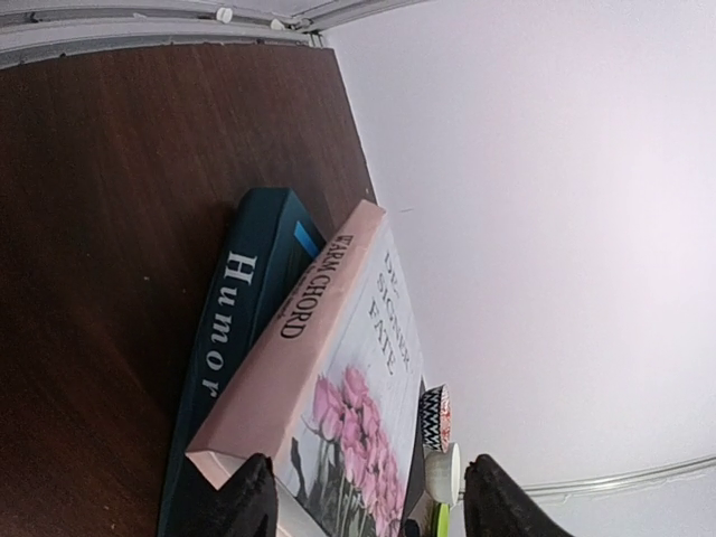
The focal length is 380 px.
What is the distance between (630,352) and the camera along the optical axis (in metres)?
0.628

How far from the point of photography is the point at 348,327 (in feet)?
0.601

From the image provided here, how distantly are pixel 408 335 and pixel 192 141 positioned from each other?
21.3cm

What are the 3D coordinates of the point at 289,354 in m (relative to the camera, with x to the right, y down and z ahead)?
(-0.032, 0.030, 0.151)

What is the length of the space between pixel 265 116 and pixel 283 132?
0.027 metres

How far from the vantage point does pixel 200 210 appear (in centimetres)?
19.9

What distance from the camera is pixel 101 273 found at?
133 millimetres

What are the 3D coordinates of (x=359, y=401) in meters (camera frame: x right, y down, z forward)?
(-0.004, 0.060, 0.181)

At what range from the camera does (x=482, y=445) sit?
0.844 meters

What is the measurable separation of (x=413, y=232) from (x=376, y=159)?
0.425 ft

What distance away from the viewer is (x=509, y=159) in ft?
1.642

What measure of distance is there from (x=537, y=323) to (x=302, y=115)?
0.533 m

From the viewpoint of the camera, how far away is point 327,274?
20.0 centimetres

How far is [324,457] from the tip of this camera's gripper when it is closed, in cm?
5.3

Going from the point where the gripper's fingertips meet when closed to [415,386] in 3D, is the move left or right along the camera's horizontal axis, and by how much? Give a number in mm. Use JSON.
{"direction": "right", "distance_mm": 38}

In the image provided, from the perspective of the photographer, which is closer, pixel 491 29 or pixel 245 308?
pixel 245 308

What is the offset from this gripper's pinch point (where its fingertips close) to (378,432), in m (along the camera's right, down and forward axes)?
(0.005, 0.033, 0.108)

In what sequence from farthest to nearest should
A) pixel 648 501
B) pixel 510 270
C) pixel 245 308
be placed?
pixel 648 501
pixel 510 270
pixel 245 308

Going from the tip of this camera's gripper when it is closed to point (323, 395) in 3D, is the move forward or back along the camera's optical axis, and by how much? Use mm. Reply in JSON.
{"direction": "forward", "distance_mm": 55}

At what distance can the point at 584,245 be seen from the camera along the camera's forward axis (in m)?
0.541

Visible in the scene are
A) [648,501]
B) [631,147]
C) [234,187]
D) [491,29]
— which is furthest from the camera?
[648,501]

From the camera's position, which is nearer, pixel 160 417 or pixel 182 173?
pixel 160 417

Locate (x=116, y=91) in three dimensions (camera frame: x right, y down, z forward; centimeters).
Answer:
(-12.2, -9.2, 13.9)

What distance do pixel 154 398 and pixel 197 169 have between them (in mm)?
128

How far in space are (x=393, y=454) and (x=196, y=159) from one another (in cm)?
21.6

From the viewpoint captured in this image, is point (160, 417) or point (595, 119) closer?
point (160, 417)

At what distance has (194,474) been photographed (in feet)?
0.473
